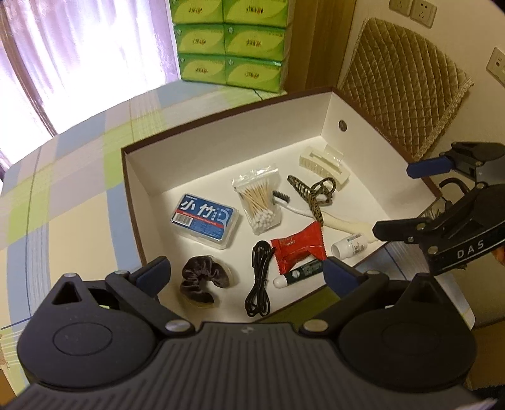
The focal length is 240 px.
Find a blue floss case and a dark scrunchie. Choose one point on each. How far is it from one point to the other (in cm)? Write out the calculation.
Blue floss case: pixel (205, 221), depth ≈ 30.5 cm
Dark scrunchie: pixel (205, 278), depth ≈ 27.2 cm
Gap across the image ≈ 6.7 cm
Depth gap = 30.5 - 27.2 = 3.3 cm
Total distance = √(gap across the image² + depth gap²) = √(6.7² + 3.3²) = 7.5 cm
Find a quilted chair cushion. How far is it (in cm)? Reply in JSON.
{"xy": [404, 95], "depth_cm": 57.4}
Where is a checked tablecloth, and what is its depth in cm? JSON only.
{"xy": [63, 189], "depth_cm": 37.0}
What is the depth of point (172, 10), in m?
0.378
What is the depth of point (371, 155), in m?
0.328
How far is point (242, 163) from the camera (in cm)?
39.5
